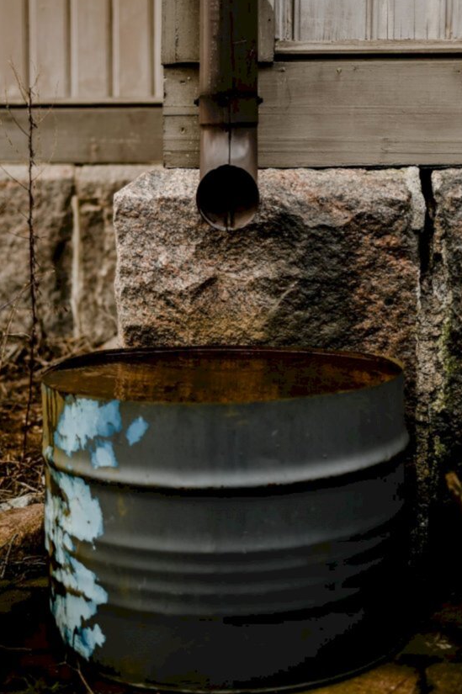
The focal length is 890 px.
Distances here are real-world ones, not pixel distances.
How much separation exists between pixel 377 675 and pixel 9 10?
167 inches

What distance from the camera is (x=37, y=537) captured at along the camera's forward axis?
3202 millimetres

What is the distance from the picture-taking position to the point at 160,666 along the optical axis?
7.19 ft

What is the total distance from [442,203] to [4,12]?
10.6 ft

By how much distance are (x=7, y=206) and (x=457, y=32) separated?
2727 mm

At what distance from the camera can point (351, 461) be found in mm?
2181

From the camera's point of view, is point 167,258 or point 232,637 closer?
point 232,637

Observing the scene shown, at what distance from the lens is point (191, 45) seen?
3058 mm

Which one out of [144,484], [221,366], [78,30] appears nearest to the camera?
[144,484]

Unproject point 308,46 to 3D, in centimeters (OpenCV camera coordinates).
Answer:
(27, -104, 306)

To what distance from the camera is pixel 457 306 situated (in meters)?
3.01

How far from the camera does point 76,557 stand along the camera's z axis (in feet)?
7.47

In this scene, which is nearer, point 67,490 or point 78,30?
point 67,490

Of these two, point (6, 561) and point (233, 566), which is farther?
point (6, 561)

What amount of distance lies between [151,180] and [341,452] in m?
1.30

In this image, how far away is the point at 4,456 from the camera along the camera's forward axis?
3896 millimetres

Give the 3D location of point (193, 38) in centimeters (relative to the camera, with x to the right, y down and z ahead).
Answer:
(-13, -107, 305)

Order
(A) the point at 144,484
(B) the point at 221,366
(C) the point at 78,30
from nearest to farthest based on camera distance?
(A) the point at 144,484
(B) the point at 221,366
(C) the point at 78,30

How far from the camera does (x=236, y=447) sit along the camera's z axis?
2077mm

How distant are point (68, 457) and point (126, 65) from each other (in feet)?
11.2

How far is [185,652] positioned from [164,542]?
0.92 feet

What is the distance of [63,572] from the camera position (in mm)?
2342

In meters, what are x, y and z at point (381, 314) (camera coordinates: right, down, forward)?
(0.50, -0.11, 2.97)
